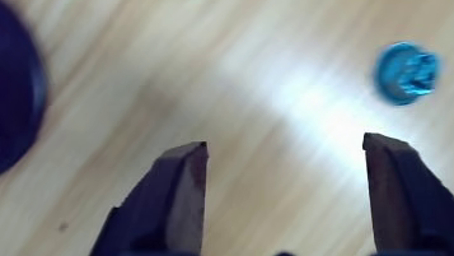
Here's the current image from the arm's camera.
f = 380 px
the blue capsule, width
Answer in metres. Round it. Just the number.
0.03
